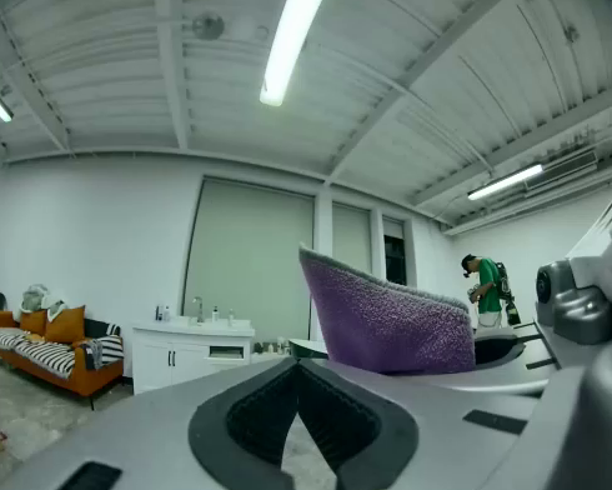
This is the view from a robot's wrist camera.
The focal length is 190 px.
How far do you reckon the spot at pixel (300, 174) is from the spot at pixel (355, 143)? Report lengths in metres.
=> I get 0.829 m.
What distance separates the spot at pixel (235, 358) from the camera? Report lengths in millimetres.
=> It's 1256 mm away.
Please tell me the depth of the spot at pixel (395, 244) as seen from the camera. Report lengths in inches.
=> Maybe 126.2 in.
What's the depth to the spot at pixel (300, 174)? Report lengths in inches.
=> It's 99.0 in away.
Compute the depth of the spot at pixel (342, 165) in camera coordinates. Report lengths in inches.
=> Roughly 90.9 in.
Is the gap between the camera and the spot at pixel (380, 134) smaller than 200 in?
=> Yes
